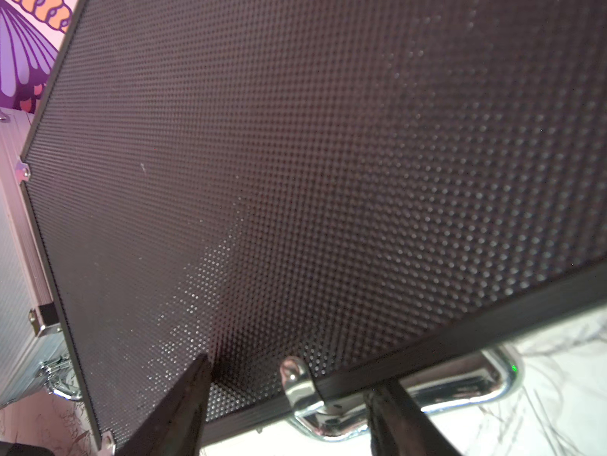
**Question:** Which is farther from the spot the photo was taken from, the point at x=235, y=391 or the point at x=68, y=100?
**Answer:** The point at x=68, y=100 is further away.

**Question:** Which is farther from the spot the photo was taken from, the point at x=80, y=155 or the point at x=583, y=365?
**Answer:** The point at x=80, y=155 is further away.

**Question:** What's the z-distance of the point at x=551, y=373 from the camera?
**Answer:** I'd estimate 0.102 metres.

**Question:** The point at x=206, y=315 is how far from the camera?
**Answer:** It's about 0.106 metres away.

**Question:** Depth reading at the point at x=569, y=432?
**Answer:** Around 0.101 metres.

